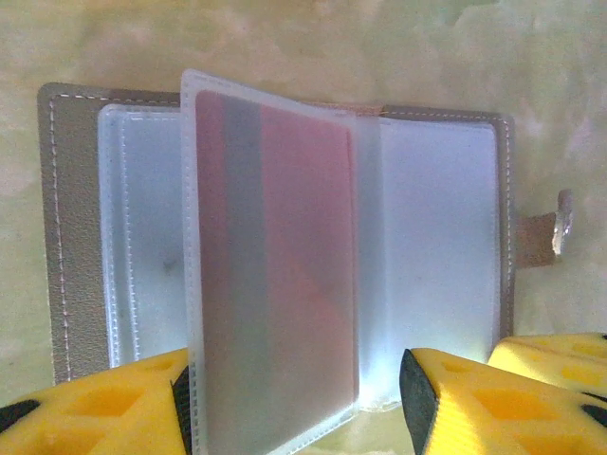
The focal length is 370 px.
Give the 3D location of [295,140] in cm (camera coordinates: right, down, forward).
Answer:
(-0.2, -2.4, 10.5)

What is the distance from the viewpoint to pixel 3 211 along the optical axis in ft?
0.317

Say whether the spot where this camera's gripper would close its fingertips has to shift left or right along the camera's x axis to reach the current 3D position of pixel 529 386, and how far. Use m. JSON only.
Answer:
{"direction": "right", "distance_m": 0.041}

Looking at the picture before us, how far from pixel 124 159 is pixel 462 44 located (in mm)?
131

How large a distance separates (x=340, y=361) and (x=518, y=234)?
0.309 ft

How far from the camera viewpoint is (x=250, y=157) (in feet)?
0.316

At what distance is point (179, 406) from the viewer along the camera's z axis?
0.074 metres

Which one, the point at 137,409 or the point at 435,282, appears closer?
the point at 137,409

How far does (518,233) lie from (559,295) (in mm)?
37

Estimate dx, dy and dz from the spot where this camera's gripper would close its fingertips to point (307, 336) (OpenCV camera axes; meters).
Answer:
(0.000, 0.001, 0.011)

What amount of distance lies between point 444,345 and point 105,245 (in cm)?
11.4

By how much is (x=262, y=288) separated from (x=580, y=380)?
0.329ft

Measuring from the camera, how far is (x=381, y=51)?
134 mm

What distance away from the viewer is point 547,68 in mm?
161

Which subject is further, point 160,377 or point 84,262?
point 84,262

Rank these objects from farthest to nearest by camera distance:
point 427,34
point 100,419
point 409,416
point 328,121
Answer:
point 427,34, point 328,121, point 409,416, point 100,419

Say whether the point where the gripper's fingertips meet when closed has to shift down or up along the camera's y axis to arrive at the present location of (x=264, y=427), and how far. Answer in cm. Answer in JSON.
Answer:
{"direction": "down", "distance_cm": 2.3}

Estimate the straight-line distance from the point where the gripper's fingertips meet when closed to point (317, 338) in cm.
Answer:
1.4

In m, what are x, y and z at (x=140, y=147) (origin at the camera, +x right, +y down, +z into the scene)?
(-0.044, -0.021, 0.100)

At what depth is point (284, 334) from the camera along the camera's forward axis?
102mm

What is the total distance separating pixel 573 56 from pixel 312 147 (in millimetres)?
142

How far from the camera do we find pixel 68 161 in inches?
3.83

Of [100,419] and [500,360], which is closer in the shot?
[100,419]

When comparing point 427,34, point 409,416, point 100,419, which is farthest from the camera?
point 427,34

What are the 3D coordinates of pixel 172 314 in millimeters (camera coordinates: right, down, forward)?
(-36, 24, 102)

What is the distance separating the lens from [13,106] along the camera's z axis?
0.320 feet

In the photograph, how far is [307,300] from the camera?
0.106m
